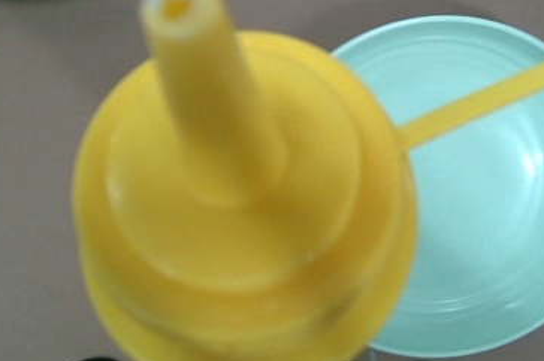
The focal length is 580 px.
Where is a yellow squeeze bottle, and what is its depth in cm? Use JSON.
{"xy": [242, 188], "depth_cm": 7.0}
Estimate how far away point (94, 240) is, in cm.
7.4
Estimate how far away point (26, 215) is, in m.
0.356
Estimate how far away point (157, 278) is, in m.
0.071
